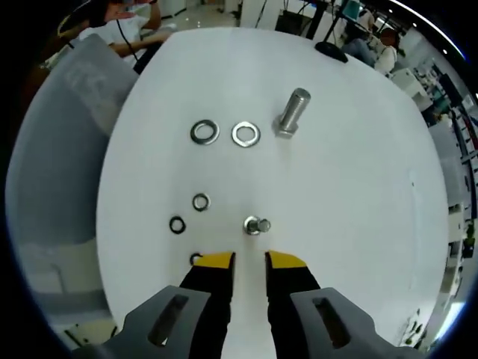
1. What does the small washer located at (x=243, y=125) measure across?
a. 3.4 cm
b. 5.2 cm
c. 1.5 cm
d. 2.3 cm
a.
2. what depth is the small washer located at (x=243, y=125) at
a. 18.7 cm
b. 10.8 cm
a.
